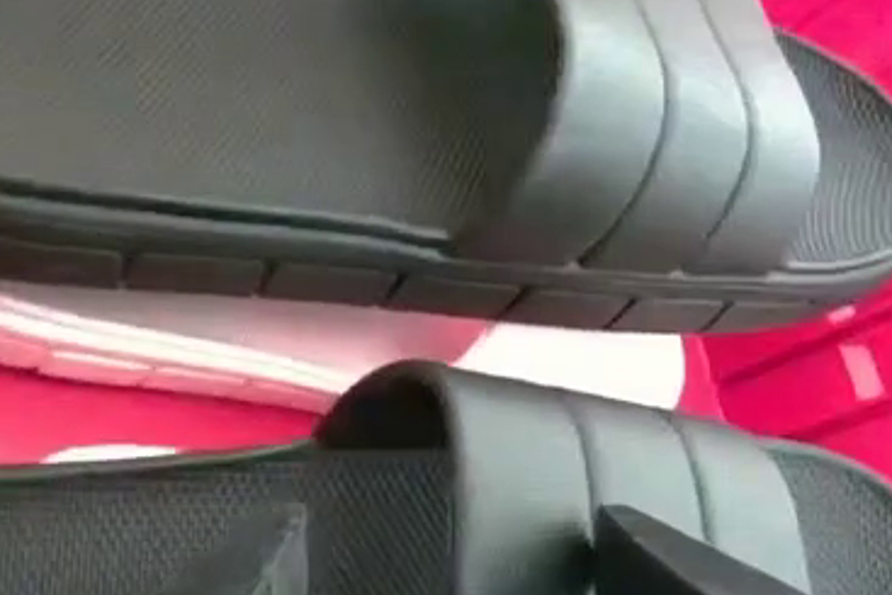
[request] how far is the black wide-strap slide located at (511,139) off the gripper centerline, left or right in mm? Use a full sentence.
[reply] The TCP must translate sideways to align with the black wide-strap slide located at (511,139), by 14 millimeters right.
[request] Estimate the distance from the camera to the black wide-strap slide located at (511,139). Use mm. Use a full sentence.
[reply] In camera coordinates, the black wide-strap slide located at (511,139) has a depth of 139 millimeters.
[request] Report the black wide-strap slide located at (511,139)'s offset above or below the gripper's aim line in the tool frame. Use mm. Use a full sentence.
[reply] To line the gripper up with the black wide-strap slide located at (511,139) in its own frame, it must move 50 millimeters up.
